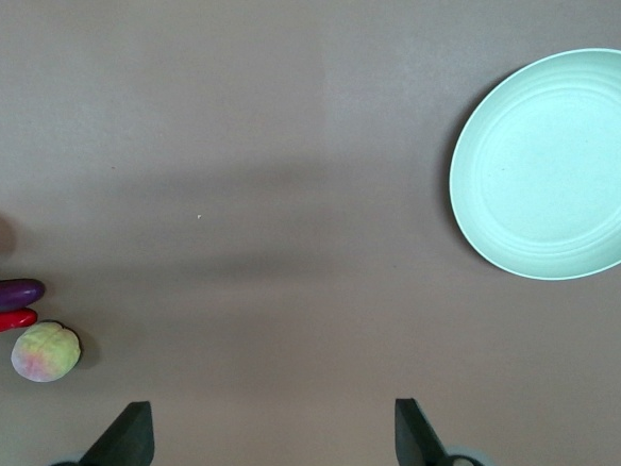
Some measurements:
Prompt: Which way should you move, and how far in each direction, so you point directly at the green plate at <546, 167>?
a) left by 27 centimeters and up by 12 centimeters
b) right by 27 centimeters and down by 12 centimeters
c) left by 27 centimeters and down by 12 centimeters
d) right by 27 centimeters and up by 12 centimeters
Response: d

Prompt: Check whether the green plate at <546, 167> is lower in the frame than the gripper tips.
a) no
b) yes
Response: a

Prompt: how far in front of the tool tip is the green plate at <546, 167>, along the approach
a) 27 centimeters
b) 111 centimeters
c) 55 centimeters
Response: a

